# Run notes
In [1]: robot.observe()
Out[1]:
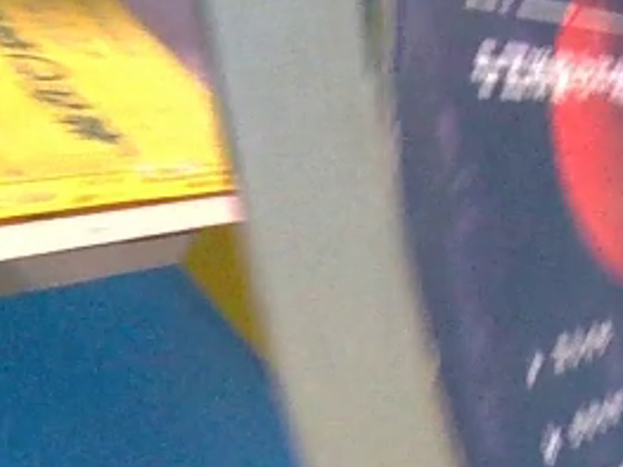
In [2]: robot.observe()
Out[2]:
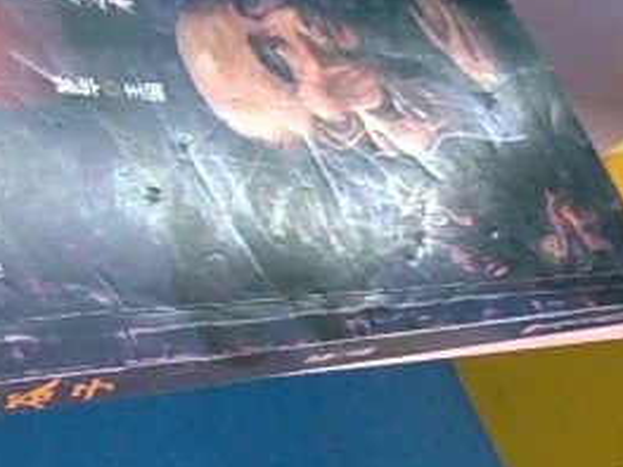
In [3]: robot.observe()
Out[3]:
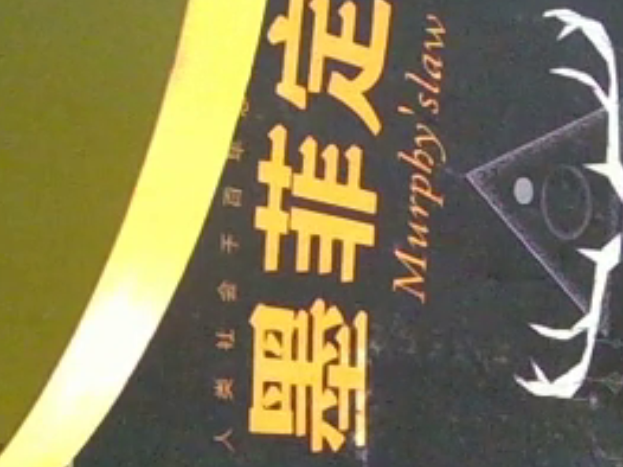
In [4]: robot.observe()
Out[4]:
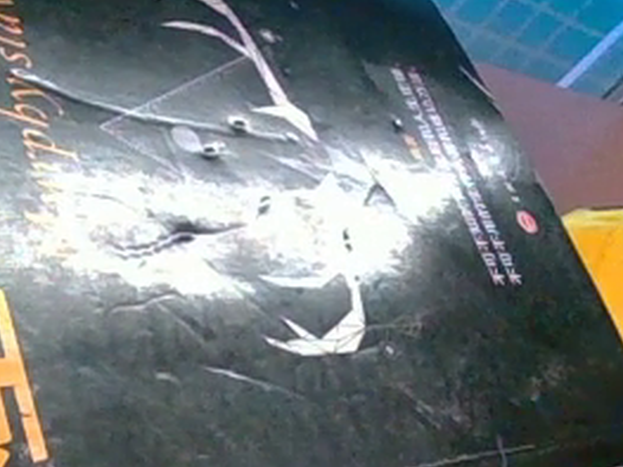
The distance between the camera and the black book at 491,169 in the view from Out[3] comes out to 19 cm.
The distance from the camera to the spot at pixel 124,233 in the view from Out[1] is 26 cm.
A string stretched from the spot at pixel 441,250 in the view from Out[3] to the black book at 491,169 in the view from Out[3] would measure 2 cm.
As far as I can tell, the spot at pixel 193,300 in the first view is 68 cm from the camera.
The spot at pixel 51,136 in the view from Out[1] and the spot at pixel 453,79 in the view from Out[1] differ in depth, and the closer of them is the spot at pixel 453,79 in the view from Out[1].
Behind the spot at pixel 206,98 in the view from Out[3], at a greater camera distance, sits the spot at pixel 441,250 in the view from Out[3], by 7 cm.
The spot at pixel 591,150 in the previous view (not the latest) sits 21 cm from the camera.
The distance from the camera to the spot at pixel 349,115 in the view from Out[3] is 17 cm.
